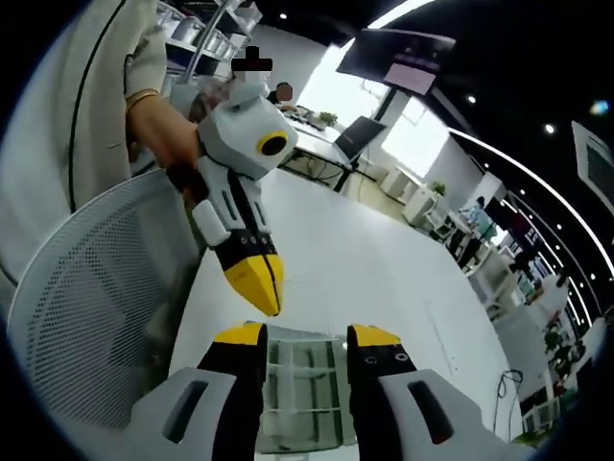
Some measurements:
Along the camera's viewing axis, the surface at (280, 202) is 55.1 centimetres out.
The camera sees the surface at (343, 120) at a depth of 413.1 centimetres.
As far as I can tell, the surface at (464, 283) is 78.1 centimetres from the camera.
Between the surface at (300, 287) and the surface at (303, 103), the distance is 479.1 centimetres.
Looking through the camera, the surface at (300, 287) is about 35.3 centimetres away.
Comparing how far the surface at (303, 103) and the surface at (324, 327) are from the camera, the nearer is the surface at (324, 327).
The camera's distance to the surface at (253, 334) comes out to 9.2 centimetres.
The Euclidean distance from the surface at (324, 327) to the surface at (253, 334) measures 24.4 centimetres.
